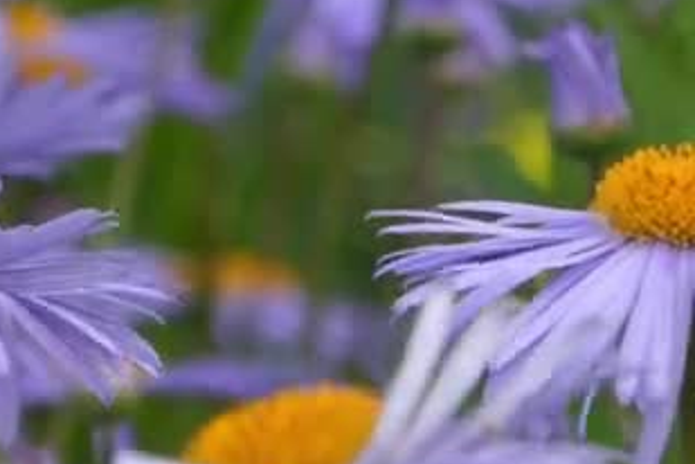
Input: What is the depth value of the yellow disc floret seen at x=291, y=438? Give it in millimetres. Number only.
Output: 345
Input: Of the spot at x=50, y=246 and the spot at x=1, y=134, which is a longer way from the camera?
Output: spot at x=1, y=134
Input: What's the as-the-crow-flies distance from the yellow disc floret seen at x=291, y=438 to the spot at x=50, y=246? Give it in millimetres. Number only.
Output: 28
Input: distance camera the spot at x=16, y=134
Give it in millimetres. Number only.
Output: 522
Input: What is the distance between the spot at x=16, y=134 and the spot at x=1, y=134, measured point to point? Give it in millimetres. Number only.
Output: 2
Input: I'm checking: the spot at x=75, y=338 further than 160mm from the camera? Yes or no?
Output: yes
